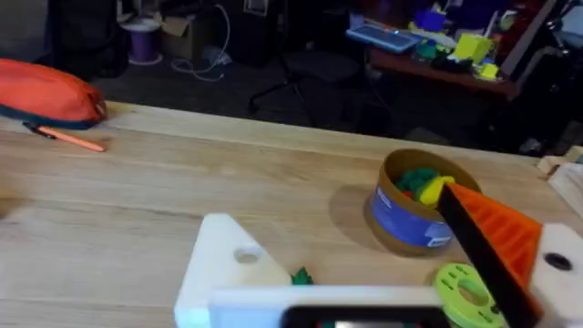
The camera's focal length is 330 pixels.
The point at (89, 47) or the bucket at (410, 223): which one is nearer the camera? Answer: bucket at (410, 223)
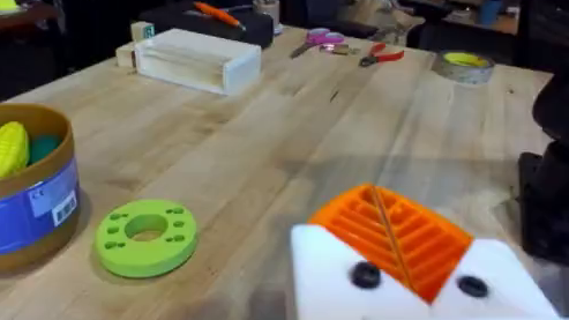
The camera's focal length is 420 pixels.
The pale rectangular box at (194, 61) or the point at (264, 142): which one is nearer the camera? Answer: point at (264, 142)
